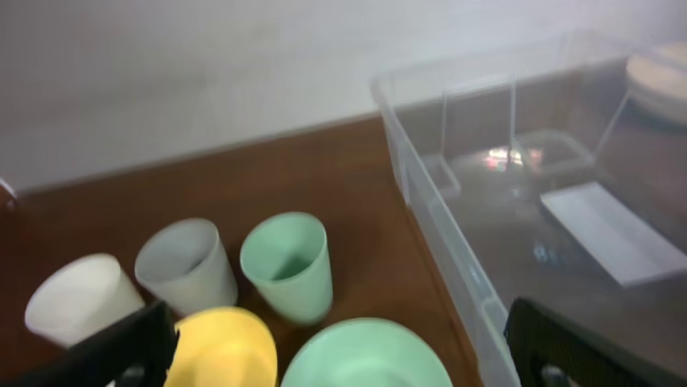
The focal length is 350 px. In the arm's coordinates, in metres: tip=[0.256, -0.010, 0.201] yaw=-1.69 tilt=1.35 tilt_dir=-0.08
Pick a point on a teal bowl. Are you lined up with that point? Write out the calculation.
Teal bowl: at (366, 353)
Where the gripper would land if it went straight down: below the picture
Error right in the picture: about -0.013 m
Error up in the picture: about 0.088 m
Picture right, in the arm's axes = (cos(yaw), sin(yaw)) = (cos(-1.69), sin(-1.69)) = (-0.119, -0.993)
Picture up, in the arm's axes = (-sin(yaw), cos(yaw)) = (0.993, -0.119)
Move = error right * picture right + error up * picture up = -0.013 * (-0.119, -0.993) + 0.088 * (0.993, -0.119) = (0.089, 0.002) m
New position = tip + move = (0.256, -0.010) + (0.089, 0.002) = (0.345, -0.008) m
Distance to move = sqrt(0.089^2 + 0.002^2) = 0.089 m
Lined up (within 0.02 m)? 0.089 >= 0.02, so no
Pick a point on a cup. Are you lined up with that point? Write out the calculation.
Cup: at (284, 254)
Where the gripper would land if it went straight down: below the picture
Error right in the picture: about -0.087 m
Error up in the picture: about 0.182 m
Picture right, in the arm's axes = (cos(yaw), sin(yaw)) = (cos(-1.69), sin(-1.69)) = (-0.119, -0.993)
Picture up, in the arm's axes = (-sin(yaw), cos(yaw)) = (0.993, -0.119)
Move = error right * picture right + error up * picture up = -0.087 * (-0.119, -0.993) + 0.182 * (0.993, -0.119) = (0.191, 0.065) m
New position = tip + move = (0.256, -0.010) + (0.191, 0.065) = (0.447, 0.055) m
Distance to move = sqrt(0.191^2 + 0.065^2) = 0.202 m
Lined up (within 0.02 m)? 0.202 >= 0.02, so no
